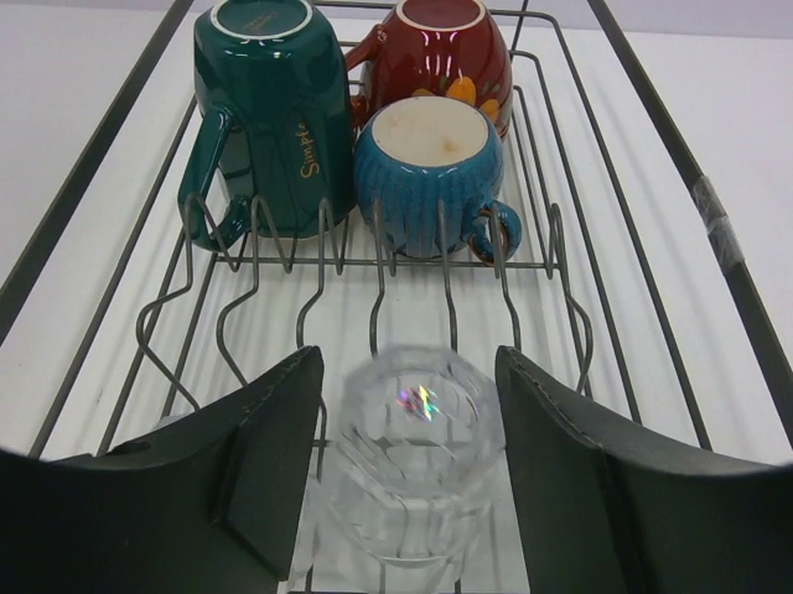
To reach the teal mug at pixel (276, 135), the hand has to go left.
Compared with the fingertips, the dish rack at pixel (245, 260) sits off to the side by 9.9 centimetres to the left.
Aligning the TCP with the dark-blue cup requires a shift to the right.
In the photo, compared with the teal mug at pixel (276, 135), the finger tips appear lower.
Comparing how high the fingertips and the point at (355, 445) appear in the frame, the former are higher.
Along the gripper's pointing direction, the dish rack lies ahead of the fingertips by 12.8 centimetres.
